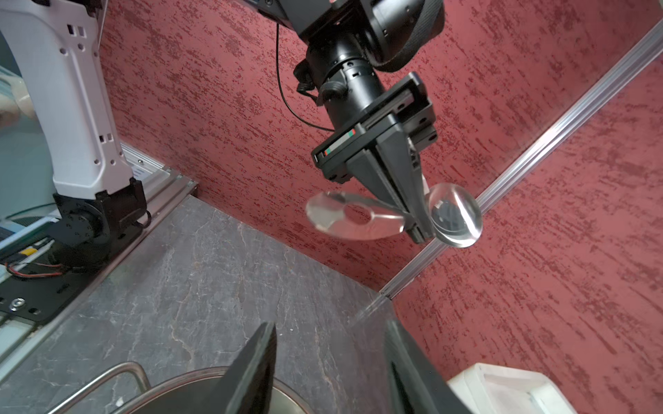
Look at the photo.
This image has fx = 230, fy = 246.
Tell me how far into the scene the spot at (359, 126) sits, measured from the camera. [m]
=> The spot at (359, 126) is at a depth of 0.179 meters.
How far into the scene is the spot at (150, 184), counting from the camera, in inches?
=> Seen from the camera, the spot at (150, 184) lies at a depth of 21.7 inches.
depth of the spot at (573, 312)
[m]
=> Looking through the camera, the spot at (573, 312) is about 0.438 meters away.
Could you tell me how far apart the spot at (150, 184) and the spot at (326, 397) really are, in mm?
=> The spot at (150, 184) and the spot at (326, 397) sit about 580 millimeters from each other.
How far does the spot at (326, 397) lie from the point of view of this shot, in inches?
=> The spot at (326, 397) has a depth from the camera of 17.4 inches.
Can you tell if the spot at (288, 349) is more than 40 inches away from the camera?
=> no
